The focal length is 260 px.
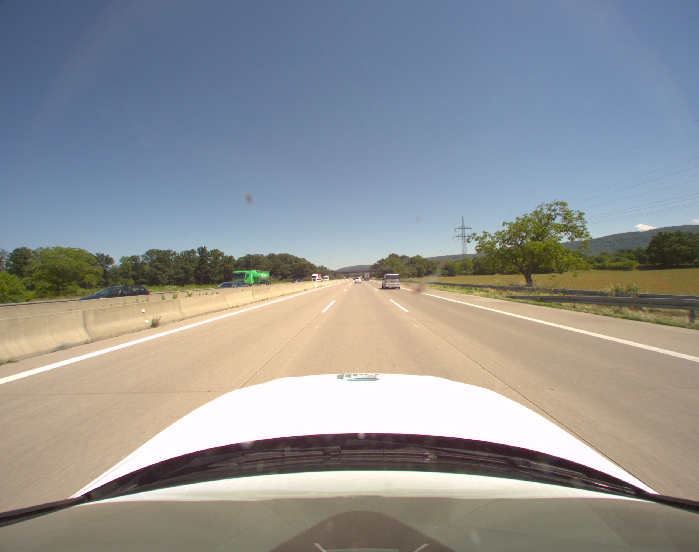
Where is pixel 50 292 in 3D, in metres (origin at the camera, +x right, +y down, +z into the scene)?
(-60.80, 3.55, 52.25)

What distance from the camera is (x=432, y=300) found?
16.3 m

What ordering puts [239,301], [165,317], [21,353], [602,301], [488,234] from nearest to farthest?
1. [21,353]
2. [165,317]
3. [602,301]
4. [239,301]
5. [488,234]

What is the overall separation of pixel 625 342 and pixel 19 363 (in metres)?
12.4

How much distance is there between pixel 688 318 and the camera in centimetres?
868

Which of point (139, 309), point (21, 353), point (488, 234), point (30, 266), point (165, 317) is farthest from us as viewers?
point (30, 266)

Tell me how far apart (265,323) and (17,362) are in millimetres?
5293

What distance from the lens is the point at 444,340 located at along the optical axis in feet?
20.5

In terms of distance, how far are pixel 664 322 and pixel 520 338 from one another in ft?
17.9

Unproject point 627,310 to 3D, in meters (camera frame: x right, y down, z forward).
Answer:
(11.36, 1.47, 10.87)

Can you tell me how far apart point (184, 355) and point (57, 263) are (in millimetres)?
71352

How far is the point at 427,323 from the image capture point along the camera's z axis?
333 inches

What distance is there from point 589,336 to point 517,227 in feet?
80.4

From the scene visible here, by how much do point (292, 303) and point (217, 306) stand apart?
438cm

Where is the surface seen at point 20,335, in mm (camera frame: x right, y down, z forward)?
(-6819, 1234, 5332)

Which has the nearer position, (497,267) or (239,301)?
(239,301)

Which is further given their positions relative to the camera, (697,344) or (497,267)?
(497,267)

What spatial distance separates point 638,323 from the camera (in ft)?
25.9

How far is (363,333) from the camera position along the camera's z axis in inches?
282

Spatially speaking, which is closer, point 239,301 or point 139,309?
point 139,309

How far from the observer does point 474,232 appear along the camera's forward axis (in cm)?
3292

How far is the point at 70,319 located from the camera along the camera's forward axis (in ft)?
20.7

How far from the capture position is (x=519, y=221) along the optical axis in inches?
1124
